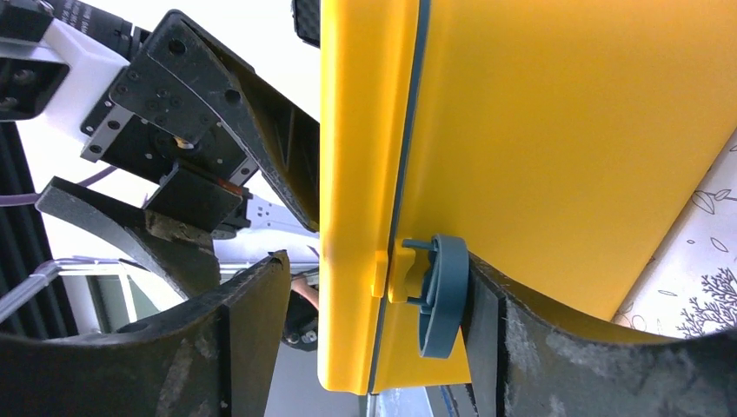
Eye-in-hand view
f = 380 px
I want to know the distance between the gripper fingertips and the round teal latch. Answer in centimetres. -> 3.8
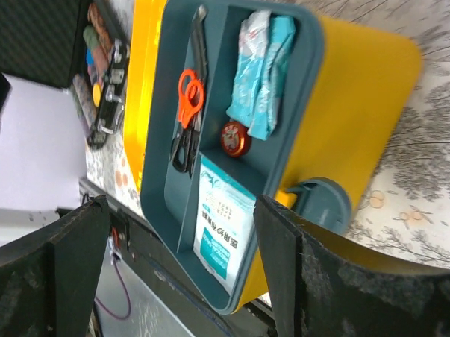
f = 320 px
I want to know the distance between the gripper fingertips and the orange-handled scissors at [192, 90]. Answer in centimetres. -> 14.5
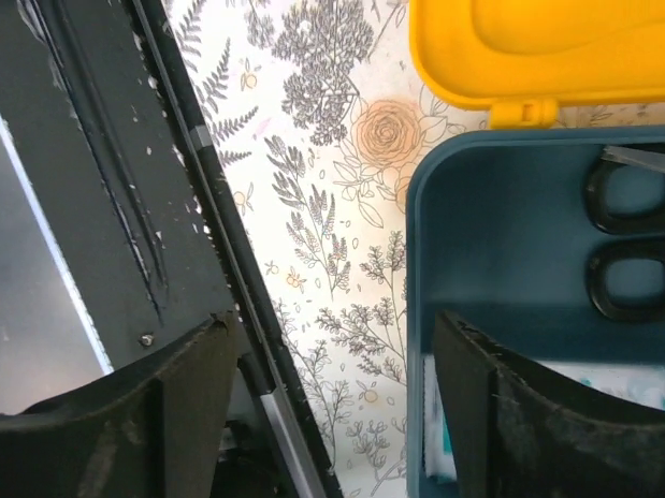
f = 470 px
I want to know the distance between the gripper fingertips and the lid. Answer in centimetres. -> 13.3
